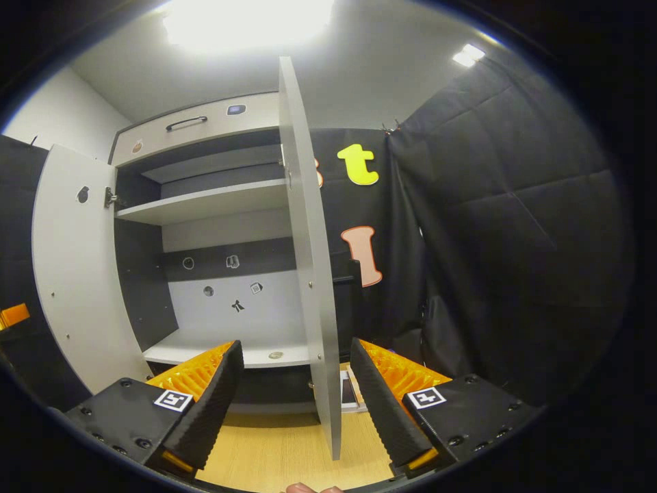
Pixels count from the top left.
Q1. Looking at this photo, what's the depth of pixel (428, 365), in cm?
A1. around 89.5 cm

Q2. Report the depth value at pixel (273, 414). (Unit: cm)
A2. around 51.7 cm

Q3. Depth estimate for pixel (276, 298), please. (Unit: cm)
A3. around 68.9 cm

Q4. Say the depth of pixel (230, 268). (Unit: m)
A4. around 0.658 m

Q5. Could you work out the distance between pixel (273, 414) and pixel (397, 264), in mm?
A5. around 928 mm

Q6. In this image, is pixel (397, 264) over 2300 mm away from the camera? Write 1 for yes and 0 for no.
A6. 0

